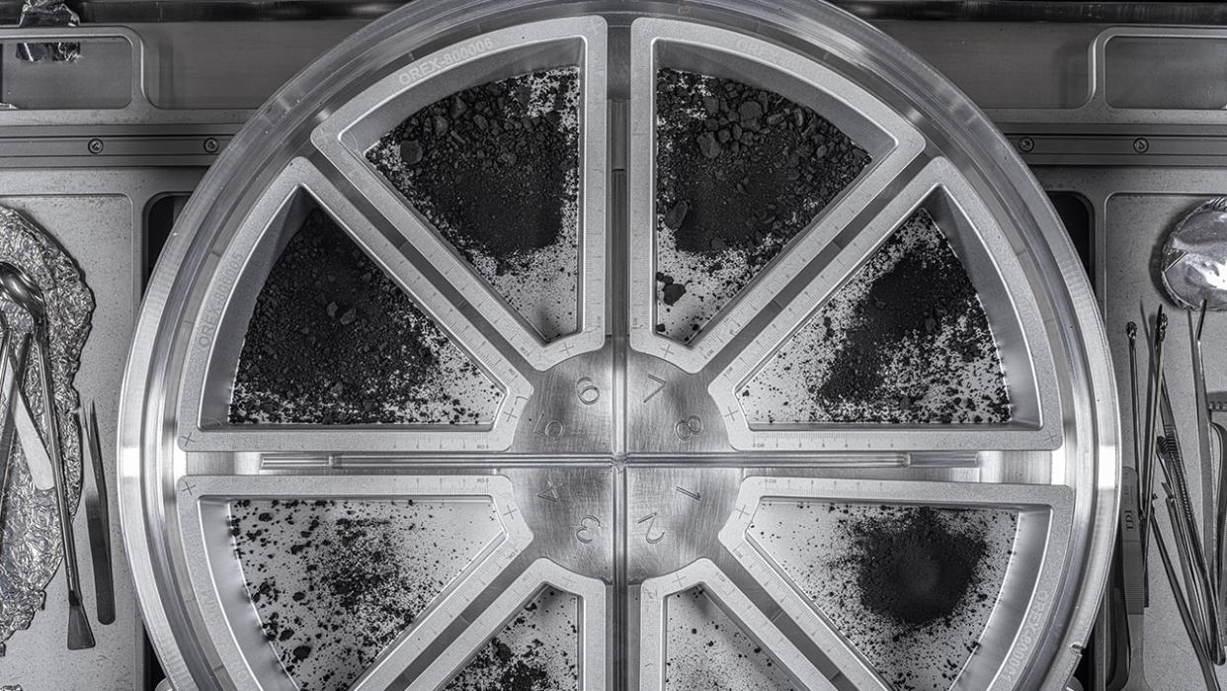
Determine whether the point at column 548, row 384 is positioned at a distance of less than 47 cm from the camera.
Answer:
yes
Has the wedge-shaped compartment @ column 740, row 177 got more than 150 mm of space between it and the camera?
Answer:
yes
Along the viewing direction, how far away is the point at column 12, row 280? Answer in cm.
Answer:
around 34.3 cm
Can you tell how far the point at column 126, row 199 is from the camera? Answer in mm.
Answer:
around 348 mm
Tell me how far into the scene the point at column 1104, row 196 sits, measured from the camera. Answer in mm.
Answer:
around 351 mm
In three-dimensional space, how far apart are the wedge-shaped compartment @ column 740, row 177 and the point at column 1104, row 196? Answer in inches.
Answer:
around 4.8 in
